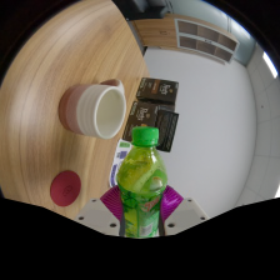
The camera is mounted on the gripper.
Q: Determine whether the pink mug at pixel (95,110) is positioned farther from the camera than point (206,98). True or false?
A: False
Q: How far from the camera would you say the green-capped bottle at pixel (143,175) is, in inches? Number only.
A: 3.7
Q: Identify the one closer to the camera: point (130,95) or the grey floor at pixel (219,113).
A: point (130,95)
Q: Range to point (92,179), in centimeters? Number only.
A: 24.8
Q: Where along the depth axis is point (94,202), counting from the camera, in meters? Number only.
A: 0.090
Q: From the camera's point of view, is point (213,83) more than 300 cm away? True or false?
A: False
